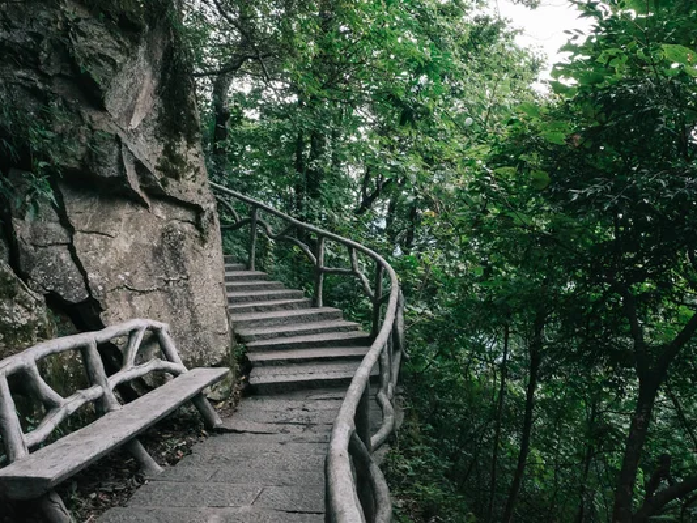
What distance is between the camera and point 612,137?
439 centimetres

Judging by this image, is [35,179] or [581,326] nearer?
[35,179]

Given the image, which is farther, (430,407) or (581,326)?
(430,407)

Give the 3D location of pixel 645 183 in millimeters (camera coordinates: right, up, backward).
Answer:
(2015, 529, -3742)

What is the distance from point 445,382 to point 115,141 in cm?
548

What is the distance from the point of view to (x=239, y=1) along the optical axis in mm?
7114

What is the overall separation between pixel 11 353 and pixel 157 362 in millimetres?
1121

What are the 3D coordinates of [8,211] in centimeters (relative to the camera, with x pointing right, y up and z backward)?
(-250, 37, -393)

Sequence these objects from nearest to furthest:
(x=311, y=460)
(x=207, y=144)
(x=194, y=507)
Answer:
(x=194, y=507) → (x=311, y=460) → (x=207, y=144)

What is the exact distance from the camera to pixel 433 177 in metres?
8.85

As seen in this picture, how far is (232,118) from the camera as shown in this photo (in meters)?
12.8

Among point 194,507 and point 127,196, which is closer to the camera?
point 194,507

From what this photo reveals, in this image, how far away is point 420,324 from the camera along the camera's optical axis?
761 cm

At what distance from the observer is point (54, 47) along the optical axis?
14.6 ft

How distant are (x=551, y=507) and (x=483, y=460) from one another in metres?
1.05

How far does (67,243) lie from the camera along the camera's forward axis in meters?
4.35

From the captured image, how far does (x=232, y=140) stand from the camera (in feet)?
37.5

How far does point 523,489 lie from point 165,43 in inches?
306

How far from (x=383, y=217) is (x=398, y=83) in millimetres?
5690

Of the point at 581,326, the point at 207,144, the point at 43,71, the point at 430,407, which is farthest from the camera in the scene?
the point at 207,144

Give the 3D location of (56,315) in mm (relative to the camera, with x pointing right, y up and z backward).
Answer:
(-2288, -425, -4201)

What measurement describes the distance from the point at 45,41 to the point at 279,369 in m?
3.77

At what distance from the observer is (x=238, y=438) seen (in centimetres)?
433
